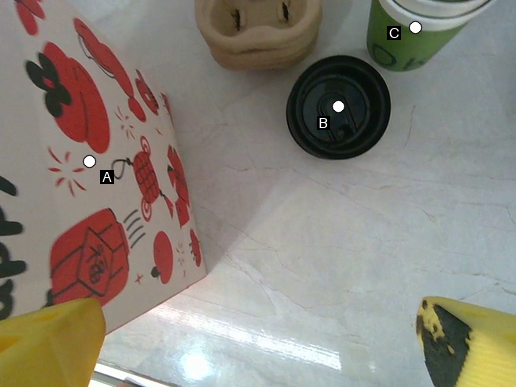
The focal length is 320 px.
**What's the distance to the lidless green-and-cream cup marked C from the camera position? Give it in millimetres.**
approximately 221 mm

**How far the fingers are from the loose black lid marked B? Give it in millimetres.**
approximately 247 mm

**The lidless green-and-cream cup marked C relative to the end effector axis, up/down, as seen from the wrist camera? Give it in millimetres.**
up 80 mm

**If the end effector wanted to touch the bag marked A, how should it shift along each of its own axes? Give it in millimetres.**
left 84 mm; up 18 mm; forward 79 mm

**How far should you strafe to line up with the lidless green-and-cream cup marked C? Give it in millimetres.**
right 111 mm

